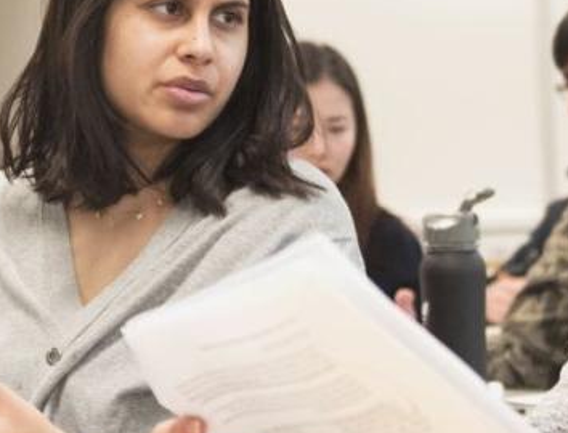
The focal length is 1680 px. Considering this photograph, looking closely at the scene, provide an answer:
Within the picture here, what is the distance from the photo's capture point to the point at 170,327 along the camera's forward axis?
3.25 feet

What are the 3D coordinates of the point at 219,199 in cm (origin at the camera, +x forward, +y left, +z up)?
(190, 7, 2)

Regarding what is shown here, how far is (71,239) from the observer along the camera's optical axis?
1.95m

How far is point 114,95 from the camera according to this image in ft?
6.53

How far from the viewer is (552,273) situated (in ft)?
11.3

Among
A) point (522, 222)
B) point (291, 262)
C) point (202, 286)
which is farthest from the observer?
point (522, 222)

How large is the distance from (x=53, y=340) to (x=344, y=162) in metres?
2.38

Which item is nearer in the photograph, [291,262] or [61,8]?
[291,262]

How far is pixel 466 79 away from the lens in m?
6.82

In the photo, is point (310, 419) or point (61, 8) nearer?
point (310, 419)

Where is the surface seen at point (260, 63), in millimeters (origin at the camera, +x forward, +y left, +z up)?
(2015, 28, 184)

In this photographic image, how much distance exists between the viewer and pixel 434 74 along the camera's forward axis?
6900mm

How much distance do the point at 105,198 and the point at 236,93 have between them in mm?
205

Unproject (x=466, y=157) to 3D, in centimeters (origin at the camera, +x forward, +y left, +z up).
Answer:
(682, -74, 24)

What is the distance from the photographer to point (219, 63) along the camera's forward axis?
6.26ft

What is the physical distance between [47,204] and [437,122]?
499 centimetres

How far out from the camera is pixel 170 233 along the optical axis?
6.19 ft

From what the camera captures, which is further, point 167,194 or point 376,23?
point 376,23

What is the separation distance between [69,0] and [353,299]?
3.87 feet

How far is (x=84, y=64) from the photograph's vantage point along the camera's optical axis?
1972mm

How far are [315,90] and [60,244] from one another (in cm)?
228

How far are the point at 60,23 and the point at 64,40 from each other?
0.03m

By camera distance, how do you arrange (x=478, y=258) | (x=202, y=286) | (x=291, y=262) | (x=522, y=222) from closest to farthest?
(x=291, y=262)
(x=202, y=286)
(x=478, y=258)
(x=522, y=222)
